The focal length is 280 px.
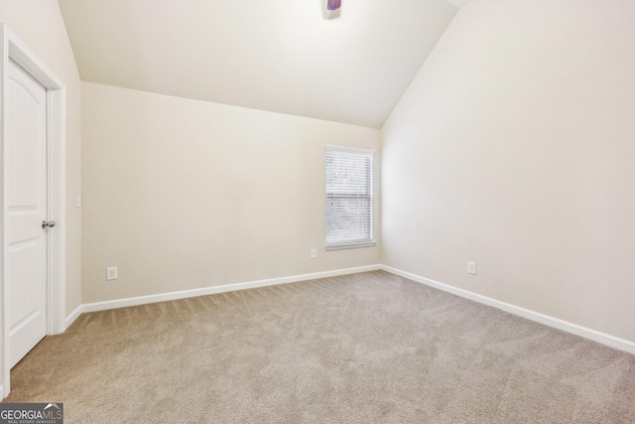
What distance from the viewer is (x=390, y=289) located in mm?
3436

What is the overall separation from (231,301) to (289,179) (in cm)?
169

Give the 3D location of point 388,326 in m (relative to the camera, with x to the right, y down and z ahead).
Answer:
(0.61, 0.99, 2.40)

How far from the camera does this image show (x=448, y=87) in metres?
3.30

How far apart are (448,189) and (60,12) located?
4095 mm

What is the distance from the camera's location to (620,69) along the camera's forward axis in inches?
79.5

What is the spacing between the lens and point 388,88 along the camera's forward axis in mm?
3814

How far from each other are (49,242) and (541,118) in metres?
4.29

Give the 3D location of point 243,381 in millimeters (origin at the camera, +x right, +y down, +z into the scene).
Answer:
(-436, 1001, 1632)

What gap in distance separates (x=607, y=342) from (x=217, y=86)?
423 centimetres

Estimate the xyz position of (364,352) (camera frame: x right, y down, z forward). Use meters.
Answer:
(0.34, 1.00, 1.97)

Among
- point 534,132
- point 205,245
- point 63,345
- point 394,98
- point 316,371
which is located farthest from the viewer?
point 394,98

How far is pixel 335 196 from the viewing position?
13.6ft

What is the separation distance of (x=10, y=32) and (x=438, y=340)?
3.41 metres

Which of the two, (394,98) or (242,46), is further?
(394,98)

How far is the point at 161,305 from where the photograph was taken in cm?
294

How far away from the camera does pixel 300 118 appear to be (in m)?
3.81

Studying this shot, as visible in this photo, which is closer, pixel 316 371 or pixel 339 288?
pixel 316 371

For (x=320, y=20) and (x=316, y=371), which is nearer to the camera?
(x=316, y=371)

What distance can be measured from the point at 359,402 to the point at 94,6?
3.55 m

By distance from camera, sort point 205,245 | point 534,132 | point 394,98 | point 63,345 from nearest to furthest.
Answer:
point 63,345 < point 534,132 < point 205,245 < point 394,98

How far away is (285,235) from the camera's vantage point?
3756 millimetres

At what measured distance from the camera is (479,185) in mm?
2988
